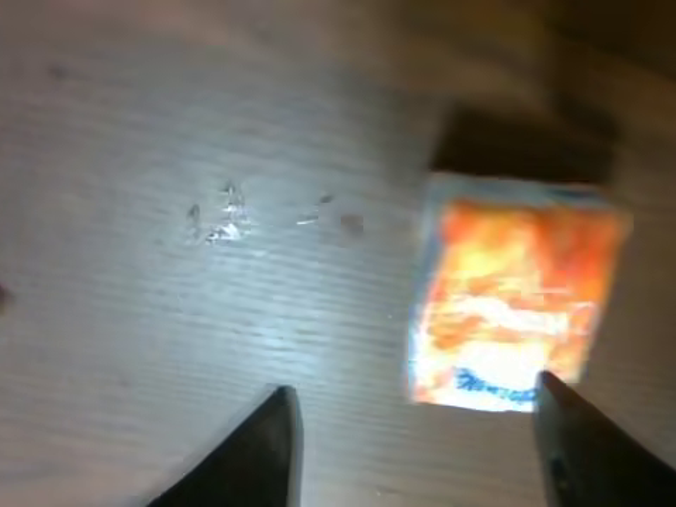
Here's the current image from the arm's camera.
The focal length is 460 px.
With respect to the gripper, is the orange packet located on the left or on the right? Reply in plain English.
Hmm, right.

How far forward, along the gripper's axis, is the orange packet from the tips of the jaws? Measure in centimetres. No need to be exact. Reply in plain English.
Roughly 4 centimetres.

